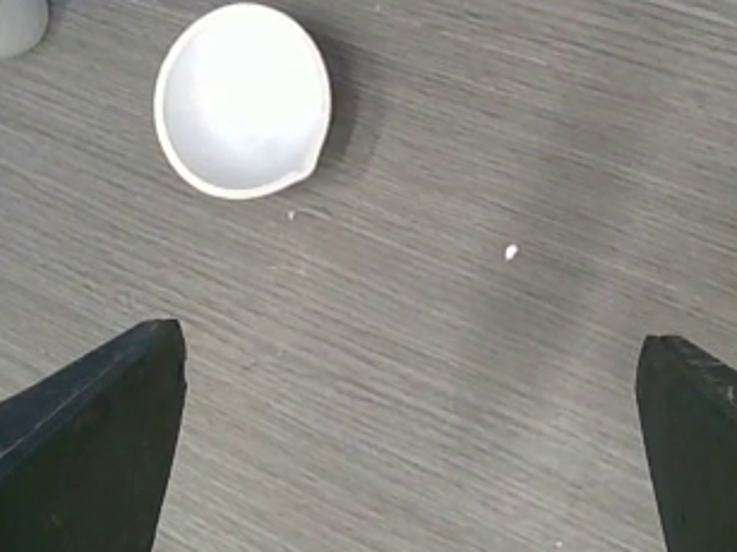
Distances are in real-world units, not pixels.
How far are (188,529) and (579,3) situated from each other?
0.234 meters

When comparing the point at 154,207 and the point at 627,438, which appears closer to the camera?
the point at 627,438

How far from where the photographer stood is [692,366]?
12.1 centimetres

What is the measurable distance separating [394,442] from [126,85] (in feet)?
0.550

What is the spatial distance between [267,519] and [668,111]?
0.199 m

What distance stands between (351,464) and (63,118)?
0.174 metres

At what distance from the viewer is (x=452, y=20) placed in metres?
0.312

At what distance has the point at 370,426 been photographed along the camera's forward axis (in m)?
0.330

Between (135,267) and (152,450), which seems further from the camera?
(135,267)

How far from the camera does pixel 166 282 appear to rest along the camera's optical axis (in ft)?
1.170

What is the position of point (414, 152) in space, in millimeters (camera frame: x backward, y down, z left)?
(-319, -42, -16)

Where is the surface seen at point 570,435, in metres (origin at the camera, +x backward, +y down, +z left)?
(-0.304, 0.052, -0.066)

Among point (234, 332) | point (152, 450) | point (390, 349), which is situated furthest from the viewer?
point (234, 332)

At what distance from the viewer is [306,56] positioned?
1.021ft

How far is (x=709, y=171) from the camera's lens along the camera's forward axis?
28.5cm

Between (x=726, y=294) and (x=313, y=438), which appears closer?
(x=726, y=294)

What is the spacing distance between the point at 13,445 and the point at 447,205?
23.2 cm

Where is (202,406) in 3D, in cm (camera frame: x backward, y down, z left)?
(-35.3, 4.8, 6.1)

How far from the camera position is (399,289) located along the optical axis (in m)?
0.323

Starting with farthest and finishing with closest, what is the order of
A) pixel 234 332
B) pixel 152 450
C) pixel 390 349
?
pixel 234 332, pixel 390 349, pixel 152 450

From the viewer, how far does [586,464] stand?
303 mm

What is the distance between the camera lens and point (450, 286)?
1.039 ft

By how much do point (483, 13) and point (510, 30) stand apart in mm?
11
